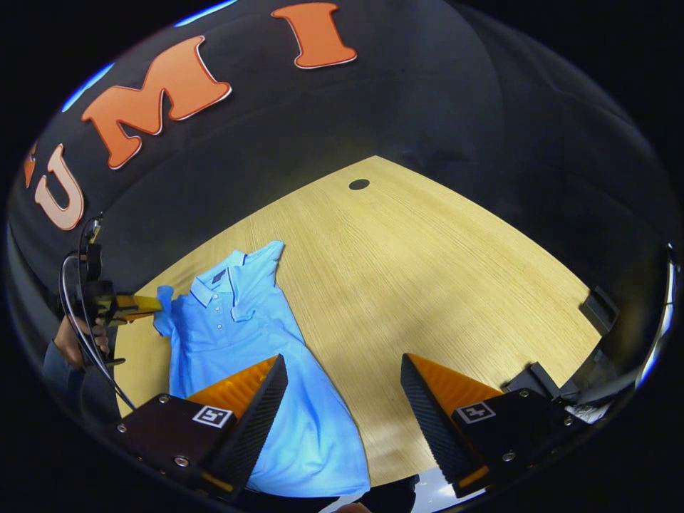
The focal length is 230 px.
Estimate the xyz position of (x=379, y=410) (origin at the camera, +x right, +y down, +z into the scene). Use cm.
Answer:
(4.2, 18.9, 19.4)

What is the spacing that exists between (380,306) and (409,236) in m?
0.146

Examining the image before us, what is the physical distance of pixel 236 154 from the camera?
46.3 centimetres

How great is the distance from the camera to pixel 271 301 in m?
0.343

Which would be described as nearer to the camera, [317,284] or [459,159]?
[317,284]

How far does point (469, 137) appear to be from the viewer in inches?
19.38

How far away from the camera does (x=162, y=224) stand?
48.8 cm

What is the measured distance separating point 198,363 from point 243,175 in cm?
49.7

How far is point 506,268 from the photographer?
0.258 meters

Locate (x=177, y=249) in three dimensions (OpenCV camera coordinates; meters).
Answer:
(-0.505, -0.027, 0.568)

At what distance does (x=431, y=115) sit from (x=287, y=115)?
0.391 meters

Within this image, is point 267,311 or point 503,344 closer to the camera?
point 503,344

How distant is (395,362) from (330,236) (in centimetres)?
27.9

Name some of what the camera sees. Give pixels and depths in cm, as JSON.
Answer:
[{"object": "blue shirt", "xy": [244, 341], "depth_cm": 30.8}]

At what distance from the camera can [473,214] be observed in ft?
1.136

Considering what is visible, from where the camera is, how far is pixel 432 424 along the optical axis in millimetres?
69

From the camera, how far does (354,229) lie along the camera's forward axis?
0.421 m

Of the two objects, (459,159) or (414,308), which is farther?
(459,159)
